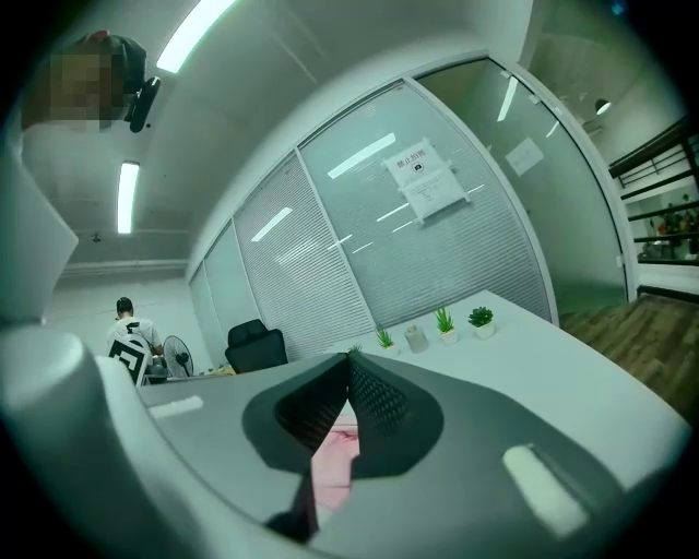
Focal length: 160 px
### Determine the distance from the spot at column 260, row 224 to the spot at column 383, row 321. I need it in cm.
I get 141.5 centimetres.

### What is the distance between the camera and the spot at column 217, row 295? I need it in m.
It's 1.936 metres away.

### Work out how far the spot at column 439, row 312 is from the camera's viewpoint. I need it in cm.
Its depth is about 50.1 centimetres.

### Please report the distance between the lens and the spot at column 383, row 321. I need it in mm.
It's about 1040 millimetres away.

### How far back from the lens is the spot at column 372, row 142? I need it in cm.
It's about 97.9 centimetres away.

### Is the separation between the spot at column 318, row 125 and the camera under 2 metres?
Yes

